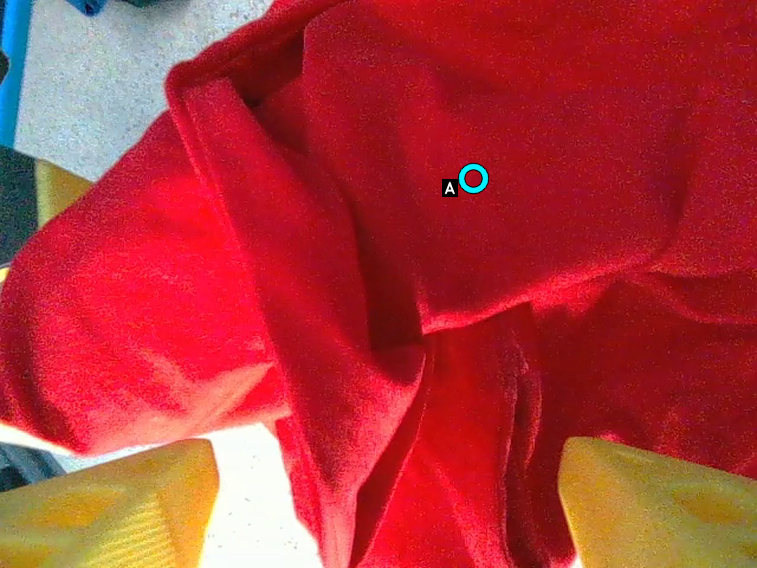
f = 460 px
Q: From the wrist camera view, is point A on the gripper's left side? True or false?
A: false
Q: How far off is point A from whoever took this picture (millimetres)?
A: The depth is 114mm.
